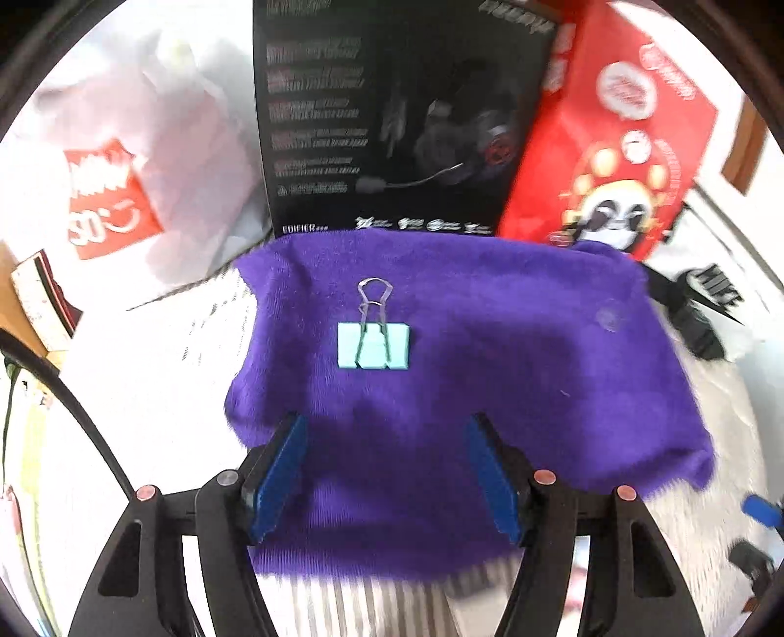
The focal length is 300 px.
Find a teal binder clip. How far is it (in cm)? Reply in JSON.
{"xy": [368, 346], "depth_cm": 18.1}
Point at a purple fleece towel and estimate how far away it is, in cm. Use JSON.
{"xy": [553, 341], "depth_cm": 21.0}
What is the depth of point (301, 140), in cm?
17.5
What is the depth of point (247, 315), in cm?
20.9
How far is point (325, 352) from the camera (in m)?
0.19
